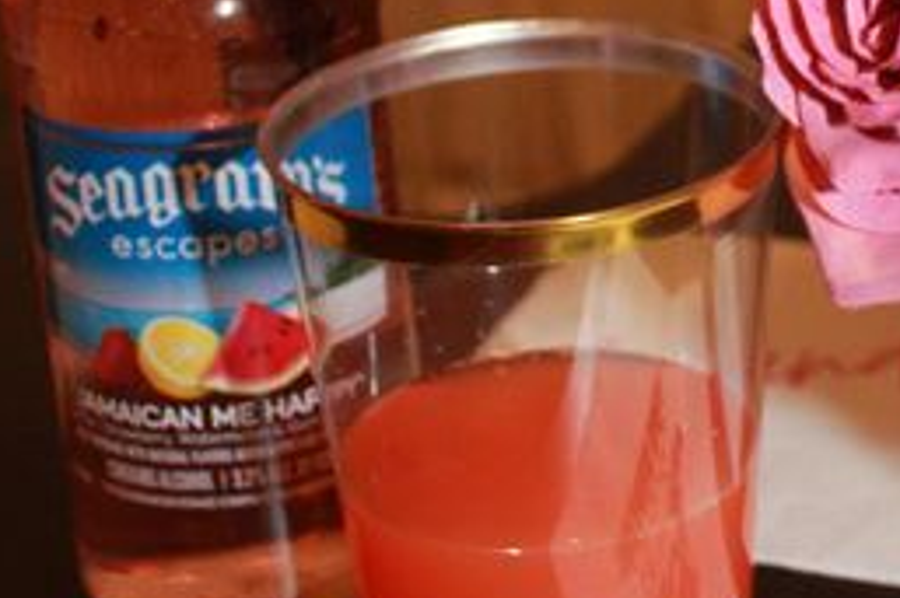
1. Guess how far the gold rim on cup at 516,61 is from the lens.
73.6 centimetres or so.
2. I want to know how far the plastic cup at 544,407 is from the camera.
Depth: 69.5 centimetres.
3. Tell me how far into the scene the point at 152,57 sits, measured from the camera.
Somewhere near 71.6 centimetres.
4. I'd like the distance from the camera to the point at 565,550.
I'd say 67.3 centimetres.
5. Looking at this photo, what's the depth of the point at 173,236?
Roughly 71.1 centimetres.
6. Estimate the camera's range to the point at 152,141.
70.4 centimetres.
